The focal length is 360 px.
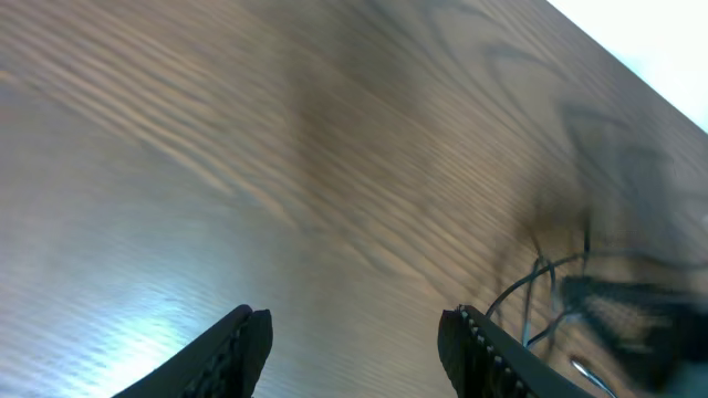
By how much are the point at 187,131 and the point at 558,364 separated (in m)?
0.428

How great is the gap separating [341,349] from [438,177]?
7.15 inches

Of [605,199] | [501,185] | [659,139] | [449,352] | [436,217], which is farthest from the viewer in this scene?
[659,139]

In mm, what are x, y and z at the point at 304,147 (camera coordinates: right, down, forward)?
(-45, -45, 311)

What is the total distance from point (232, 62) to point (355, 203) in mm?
158

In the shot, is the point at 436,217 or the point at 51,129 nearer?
the point at 51,129

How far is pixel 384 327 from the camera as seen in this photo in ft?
1.064

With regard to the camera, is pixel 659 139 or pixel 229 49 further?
pixel 659 139

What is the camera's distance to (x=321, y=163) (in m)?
0.315

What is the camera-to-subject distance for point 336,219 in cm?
31.6

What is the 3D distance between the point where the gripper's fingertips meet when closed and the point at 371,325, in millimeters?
240

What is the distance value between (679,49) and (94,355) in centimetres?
61.6

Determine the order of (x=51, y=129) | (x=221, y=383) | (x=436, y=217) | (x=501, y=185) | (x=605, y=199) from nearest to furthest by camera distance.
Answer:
(x=221, y=383) < (x=51, y=129) < (x=436, y=217) < (x=501, y=185) < (x=605, y=199)

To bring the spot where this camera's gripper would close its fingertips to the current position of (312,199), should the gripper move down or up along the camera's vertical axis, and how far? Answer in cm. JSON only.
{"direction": "up", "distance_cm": 3.4}

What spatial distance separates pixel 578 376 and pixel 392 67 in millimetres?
380

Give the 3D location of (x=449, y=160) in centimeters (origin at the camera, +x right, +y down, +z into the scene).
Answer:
(9.1, -3.8, 35.2)

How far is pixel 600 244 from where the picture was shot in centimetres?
40.3

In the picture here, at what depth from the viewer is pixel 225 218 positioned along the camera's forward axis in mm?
290

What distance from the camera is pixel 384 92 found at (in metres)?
0.335

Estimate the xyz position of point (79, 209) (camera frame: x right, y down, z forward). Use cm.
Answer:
(-20.4, 0.7, 26.1)

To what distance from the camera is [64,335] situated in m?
0.255

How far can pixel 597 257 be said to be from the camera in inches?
15.80

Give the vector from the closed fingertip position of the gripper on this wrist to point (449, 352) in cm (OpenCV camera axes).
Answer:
(2.7, 0.9, 0.4)

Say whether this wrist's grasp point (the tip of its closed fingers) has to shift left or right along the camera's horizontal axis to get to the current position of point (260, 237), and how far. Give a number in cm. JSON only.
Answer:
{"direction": "left", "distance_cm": 7.9}

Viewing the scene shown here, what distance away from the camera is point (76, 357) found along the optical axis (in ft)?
0.842

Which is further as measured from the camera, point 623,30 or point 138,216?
point 623,30

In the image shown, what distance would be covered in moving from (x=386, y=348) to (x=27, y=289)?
279 millimetres
